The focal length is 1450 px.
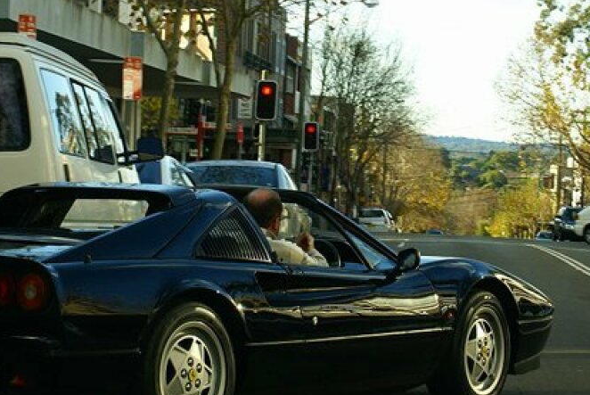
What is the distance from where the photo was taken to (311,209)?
825cm

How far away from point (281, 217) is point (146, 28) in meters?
27.0

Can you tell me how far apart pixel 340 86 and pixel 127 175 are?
215 ft

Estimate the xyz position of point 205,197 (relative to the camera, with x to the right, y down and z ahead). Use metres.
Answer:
(-0.44, 0.00, 7.16)

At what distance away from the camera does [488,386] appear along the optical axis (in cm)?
840

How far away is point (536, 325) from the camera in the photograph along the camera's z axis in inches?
350

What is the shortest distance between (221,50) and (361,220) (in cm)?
1338

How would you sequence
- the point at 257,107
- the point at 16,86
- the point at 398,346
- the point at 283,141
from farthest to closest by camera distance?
the point at 283,141 > the point at 257,107 > the point at 16,86 > the point at 398,346

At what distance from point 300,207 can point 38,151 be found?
6.57ft

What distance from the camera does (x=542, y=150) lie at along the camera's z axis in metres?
70.4

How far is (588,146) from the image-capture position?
68505 mm

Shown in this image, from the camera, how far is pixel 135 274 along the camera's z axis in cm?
638

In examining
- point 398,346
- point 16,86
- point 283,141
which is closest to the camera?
point 398,346

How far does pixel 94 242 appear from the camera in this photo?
6408 millimetres

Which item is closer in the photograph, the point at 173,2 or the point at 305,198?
the point at 305,198

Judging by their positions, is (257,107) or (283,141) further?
(283,141)

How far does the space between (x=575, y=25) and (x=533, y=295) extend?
5858 centimetres

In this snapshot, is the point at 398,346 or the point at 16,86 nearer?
the point at 398,346

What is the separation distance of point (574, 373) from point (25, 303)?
5504 millimetres

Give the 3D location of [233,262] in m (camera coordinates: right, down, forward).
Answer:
(-0.30, 0.32, 7.04)

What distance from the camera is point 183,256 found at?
22.1ft

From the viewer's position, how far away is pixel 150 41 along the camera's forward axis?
34.8 m

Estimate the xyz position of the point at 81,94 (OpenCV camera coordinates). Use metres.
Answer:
(-1.68, -0.80, 11.31)
